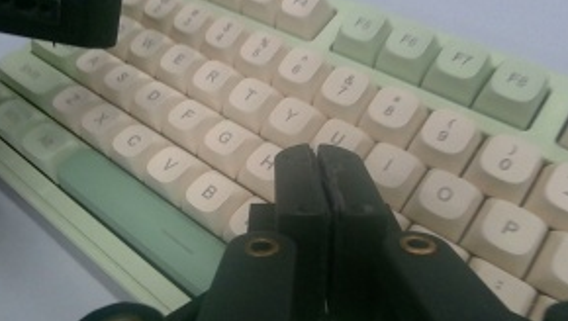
Give me the range from the camera to point (414,65). Answer: 15 cm
Give me the range from the camera to point (500,122). Answer: 14 cm
Give me the range from the camera to point (547,228). Answer: 12 cm
Give me the range from the camera to point (359,292). Answer: 7 cm
Give me the range from the camera to point (469,53). Answer: 14 cm
Give me the range from the camera to point (142,67). Answer: 18 cm
